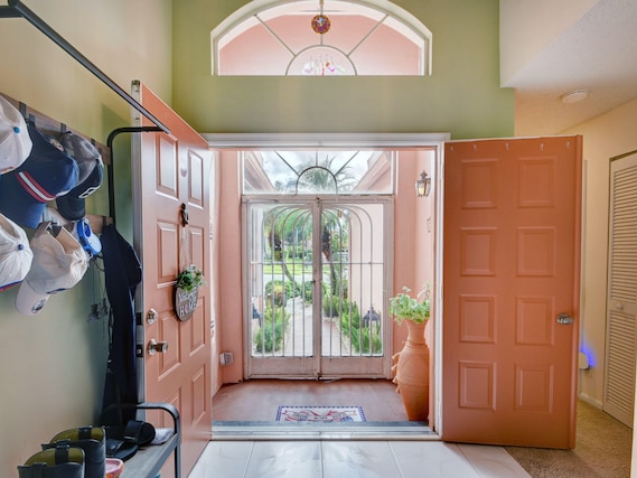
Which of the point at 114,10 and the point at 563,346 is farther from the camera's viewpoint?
the point at 563,346

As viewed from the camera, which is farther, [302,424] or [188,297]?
[302,424]

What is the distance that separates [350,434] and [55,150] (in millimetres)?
2401

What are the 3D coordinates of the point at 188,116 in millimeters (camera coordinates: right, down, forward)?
(-915, -858, 2374)

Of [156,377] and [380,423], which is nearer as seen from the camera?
[156,377]

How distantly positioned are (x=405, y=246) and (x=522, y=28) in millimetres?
2087

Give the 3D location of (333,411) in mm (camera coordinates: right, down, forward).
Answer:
(122, 1478, 2910)

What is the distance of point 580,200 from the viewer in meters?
2.19

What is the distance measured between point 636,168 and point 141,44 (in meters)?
3.46

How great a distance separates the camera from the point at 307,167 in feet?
12.0

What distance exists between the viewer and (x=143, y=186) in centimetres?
153

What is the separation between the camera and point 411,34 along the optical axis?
2.47 m

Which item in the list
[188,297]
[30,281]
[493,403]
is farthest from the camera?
[493,403]

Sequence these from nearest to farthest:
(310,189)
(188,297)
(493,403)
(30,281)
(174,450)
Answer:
(30,281) → (174,450) → (188,297) → (493,403) → (310,189)

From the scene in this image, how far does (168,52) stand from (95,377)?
6.75ft

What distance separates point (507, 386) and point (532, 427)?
1.01 ft

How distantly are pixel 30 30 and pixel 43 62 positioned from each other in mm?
96

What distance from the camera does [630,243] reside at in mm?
2578

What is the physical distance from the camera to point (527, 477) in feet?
6.56

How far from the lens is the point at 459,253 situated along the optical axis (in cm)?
231

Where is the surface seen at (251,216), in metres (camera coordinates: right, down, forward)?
(-0.73, -0.24, 3.66)

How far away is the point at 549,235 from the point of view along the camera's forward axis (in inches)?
88.1

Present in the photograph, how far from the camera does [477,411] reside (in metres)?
2.31
